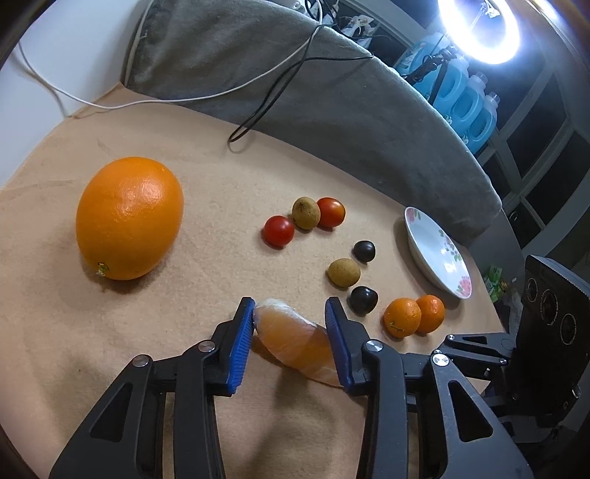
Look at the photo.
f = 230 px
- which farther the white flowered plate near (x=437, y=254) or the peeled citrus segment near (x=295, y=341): The white flowered plate
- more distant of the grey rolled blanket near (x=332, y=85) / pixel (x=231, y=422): The grey rolled blanket near (x=332, y=85)
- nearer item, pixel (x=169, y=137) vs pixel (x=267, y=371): Pixel (x=267, y=371)
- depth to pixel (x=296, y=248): 19.6 centimeters
